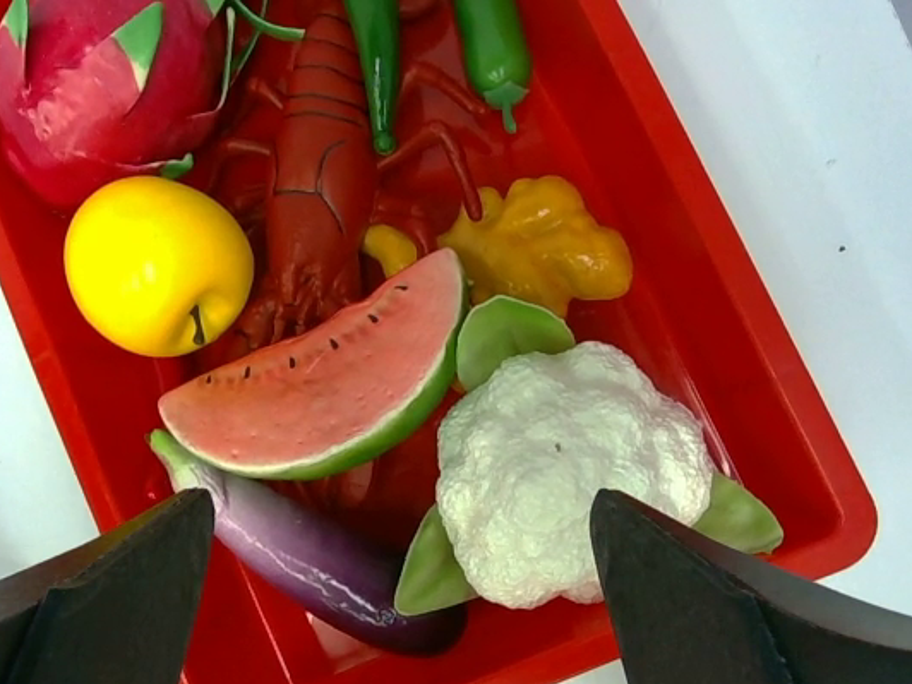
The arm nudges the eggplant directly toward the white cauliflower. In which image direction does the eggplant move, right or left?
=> right
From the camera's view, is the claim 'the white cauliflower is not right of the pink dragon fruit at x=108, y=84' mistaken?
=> yes
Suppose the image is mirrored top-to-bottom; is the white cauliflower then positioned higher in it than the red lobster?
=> yes
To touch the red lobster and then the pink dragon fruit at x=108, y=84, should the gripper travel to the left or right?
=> left
